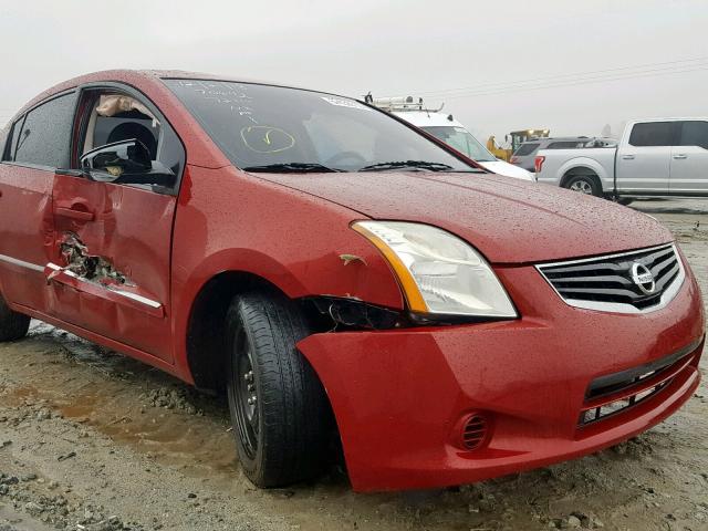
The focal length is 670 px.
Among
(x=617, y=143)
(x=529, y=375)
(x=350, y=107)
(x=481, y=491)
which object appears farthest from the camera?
(x=617, y=143)

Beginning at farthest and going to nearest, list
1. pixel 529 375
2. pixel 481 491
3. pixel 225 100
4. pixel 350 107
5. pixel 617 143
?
pixel 617 143 > pixel 350 107 > pixel 225 100 > pixel 481 491 > pixel 529 375

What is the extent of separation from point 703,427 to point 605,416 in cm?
112

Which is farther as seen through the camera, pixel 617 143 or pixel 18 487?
pixel 617 143

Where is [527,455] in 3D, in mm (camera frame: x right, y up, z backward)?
(466, -510, -1812)

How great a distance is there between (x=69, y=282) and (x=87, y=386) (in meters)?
0.62

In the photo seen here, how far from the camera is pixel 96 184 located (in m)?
3.00

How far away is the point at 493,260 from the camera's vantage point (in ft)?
6.27

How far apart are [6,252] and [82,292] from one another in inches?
35.7

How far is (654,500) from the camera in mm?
2229

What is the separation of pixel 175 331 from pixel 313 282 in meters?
0.82

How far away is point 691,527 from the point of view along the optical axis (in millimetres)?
2072

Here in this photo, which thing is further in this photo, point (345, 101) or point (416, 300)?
point (345, 101)

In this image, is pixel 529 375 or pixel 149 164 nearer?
pixel 529 375

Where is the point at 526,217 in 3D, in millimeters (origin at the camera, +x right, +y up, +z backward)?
(551, 154, -2158)

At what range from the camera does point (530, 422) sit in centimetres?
182

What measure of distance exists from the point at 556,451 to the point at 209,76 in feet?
7.58

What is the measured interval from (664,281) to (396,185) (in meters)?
0.96

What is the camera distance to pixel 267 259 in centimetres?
214

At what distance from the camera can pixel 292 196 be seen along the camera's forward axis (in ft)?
7.18

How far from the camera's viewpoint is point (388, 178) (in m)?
2.55

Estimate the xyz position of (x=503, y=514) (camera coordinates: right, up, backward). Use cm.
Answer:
(48, -80, -215)

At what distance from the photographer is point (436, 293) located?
1868 millimetres
